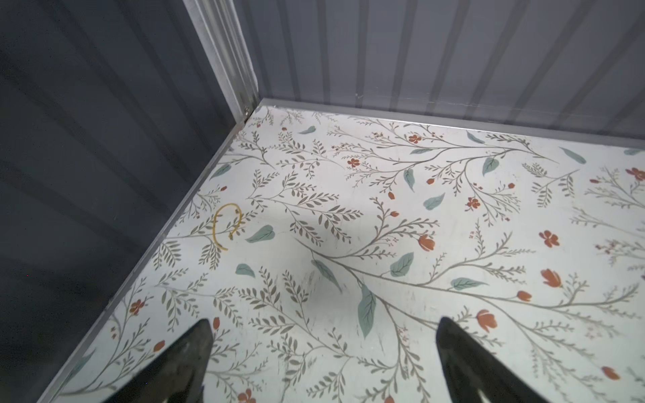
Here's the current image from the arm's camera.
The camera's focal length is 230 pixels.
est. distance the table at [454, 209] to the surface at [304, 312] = 18.7 cm
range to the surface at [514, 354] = 17.5 cm
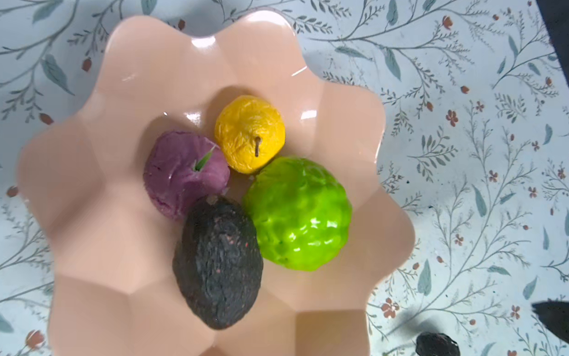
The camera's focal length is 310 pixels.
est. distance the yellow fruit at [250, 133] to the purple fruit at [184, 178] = 5.2 cm
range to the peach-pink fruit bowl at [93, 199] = 18.3 cm
